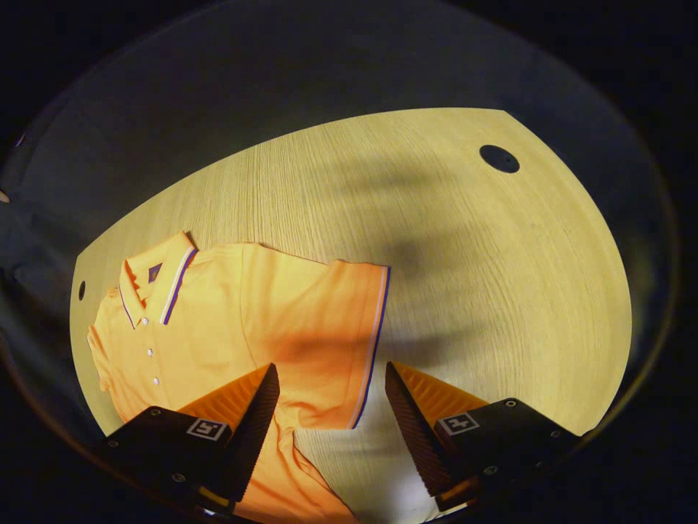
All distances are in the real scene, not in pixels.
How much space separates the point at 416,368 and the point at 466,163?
0.249 metres

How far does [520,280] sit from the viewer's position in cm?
17.1

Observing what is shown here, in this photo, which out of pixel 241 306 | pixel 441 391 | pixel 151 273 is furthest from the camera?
pixel 151 273

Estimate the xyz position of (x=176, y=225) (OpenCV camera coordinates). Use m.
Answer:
(-0.245, -0.063, 0.267)

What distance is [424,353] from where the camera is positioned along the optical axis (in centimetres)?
16.7

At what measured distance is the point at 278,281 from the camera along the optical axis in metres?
0.209

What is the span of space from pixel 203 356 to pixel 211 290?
3.08 inches

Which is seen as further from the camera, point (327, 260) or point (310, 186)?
point (310, 186)

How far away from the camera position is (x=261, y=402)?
95mm

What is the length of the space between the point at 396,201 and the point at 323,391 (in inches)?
8.16

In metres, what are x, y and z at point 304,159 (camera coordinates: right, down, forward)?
(-0.054, -0.148, 0.269)

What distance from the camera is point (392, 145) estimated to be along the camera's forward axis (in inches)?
10.07

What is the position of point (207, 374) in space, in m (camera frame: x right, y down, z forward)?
(-0.135, 0.125, 0.173)

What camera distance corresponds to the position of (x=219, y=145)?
0.269 metres

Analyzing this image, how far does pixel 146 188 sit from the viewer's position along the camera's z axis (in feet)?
0.921

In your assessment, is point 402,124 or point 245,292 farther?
point 402,124

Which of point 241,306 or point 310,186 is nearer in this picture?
point 241,306

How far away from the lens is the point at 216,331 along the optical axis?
0.192 meters

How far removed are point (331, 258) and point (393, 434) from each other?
0.186m

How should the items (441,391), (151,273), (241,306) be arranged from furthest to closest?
1. (151,273)
2. (241,306)
3. (441,391)

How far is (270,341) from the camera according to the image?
0.612 ft

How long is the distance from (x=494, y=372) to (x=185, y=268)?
0.339 metres

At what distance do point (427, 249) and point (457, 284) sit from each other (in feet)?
0.145
